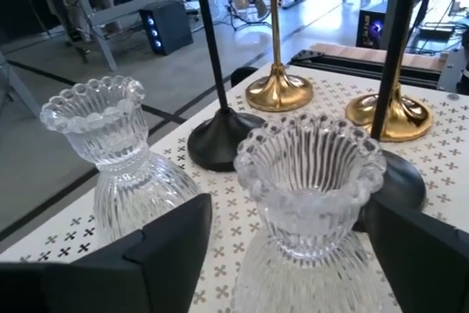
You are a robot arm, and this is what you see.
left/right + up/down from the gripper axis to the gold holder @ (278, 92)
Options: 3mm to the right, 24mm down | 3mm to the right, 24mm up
3mm to the right, 24mm up
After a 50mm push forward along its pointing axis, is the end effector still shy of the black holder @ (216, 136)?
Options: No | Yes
Yes
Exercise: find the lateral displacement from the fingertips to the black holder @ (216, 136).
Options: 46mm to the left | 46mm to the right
46mm to the left
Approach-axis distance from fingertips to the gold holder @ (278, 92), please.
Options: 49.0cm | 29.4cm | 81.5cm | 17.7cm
17.7cm
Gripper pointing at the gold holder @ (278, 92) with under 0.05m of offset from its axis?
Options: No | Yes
Yes
